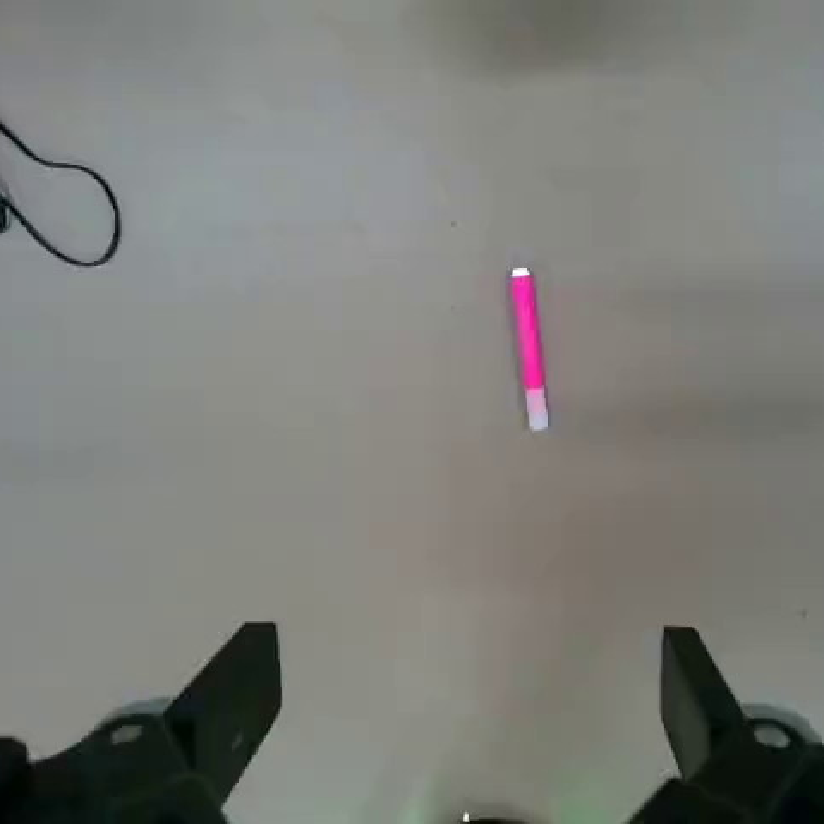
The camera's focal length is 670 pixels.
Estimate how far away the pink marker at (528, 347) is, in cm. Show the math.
Real size ≈ 13.4 cm
Edges: (519, 267), (539, 429)
Apparent size = √((539 - 519)² + (429 - 267)²) = 163 px
Distance = focal length · real size / apparent size = 670 · 13.4 / 163 = 55.1 cm
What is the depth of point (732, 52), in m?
0.489
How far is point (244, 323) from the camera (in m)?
0.544
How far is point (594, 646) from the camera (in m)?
0.623
